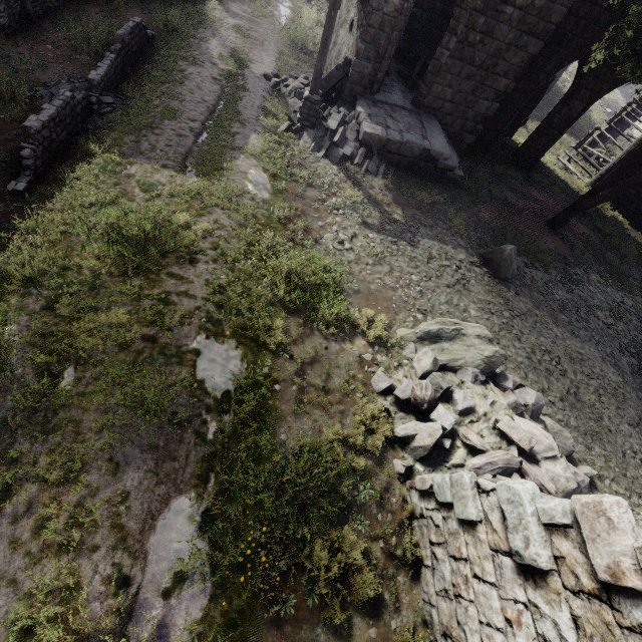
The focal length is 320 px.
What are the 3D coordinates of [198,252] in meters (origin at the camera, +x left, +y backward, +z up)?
(2.61, -6.82, 1.46)

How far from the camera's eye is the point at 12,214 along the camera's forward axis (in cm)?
626

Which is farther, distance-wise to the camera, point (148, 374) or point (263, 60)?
point (263, 60)

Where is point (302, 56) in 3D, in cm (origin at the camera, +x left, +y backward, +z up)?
(87, -1505, 1239)

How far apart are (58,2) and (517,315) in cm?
1866

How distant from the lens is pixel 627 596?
2418mm

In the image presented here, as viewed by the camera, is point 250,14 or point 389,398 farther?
point 250,14

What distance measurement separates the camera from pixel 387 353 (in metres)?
6.97

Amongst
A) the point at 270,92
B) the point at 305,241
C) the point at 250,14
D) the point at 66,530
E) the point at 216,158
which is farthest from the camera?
the point at 250,14

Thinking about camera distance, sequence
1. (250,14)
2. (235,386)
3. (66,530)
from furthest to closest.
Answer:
(250,14), (235,386), (66,530)

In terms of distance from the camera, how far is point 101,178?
7.25 m

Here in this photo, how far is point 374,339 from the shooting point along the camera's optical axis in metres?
6.93

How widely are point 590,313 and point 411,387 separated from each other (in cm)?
873

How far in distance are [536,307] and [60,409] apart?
11684 mm

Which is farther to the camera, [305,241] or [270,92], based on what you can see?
[270,92]

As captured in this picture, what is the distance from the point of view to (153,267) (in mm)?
6398

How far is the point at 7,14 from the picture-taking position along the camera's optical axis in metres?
9.45

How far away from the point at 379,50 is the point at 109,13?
1020cm

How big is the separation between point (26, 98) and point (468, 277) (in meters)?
12.5

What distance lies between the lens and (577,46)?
12.0 meters

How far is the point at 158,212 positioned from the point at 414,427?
23.2 feet

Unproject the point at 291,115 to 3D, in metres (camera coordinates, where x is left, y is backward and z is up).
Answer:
(1.04, -11.25, 7.19)

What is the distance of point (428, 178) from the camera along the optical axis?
12.1 metres
